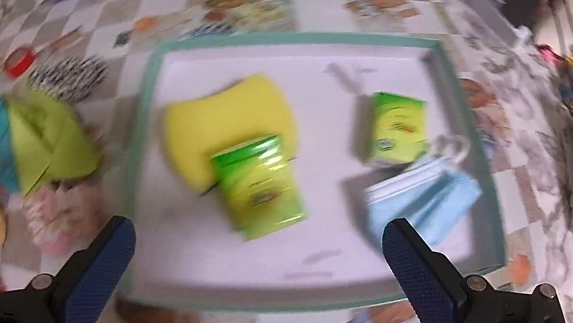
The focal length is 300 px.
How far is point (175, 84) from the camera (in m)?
0.28
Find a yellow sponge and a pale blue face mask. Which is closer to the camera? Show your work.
Yellow sponge: at (203, 127), depth: about 22.3 cm
Pale blue face mask: at (432, 192), depth: about 19.4 cm
Comparison: 19.4 < 22.3
Answer: pale blue face mask
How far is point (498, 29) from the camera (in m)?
0.30
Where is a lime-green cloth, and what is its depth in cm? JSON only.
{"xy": [51, 145], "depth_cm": 24.5}
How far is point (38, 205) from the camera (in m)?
0.21
